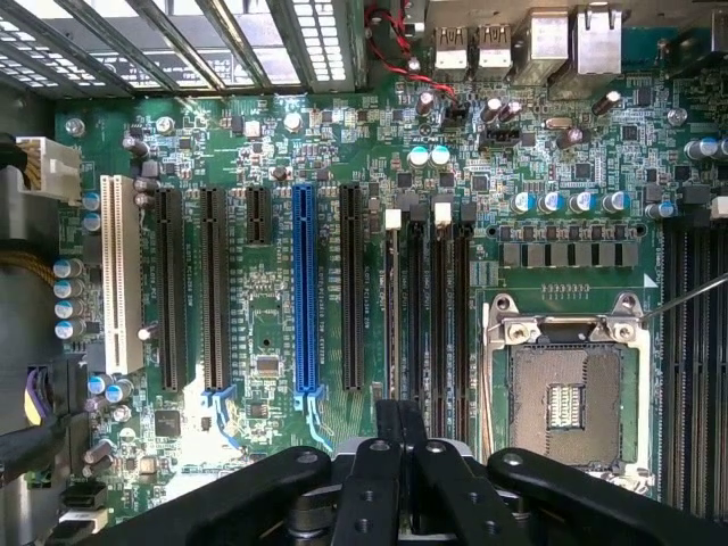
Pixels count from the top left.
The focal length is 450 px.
Question: how far away is the cpu socket near (565, 393) from the camera in this shot
(A) 8 inches (B) 13 inches
Answer: A

Question: Judging from the image, how far is the cpu socket near (565, 393) from the ram near (415, 324)?
(A) 3 inches (B) 1 inch
Answer: A

Question: Determine the distance from the point at (653, 380) to the motherboard near (263, 284).
(A) 11 inches (B) 7 inches
Answer: B

Question: Tell me if the motherboard near (263, 284) is nearer to the camera than 20 inches.
(A) No (B) Yes
Answer: B

Question: Find the real distance, not the image one, between the point at (559, 373) and the point at (179, 311).
(A) 14 inches (B) 31 inches (C) 7 inches
Answer: C

Question: What's the camera depth reading for the ram near (415, 324)?
(A) 26 inches (B) 14 inches (C) 8 inches (D) 4 inches
Answer: C

Question: How far do you reckon the point at (184, 322) is from the point at (251, 69)?
(A) 4 inches (B) 1 inch (C) 2 inches
Answer: A

Question: Please report the distance between the lens and the point at (59, 458).
(A) 5 inches (B) 3 inches (C) 7 inches
Answer: C

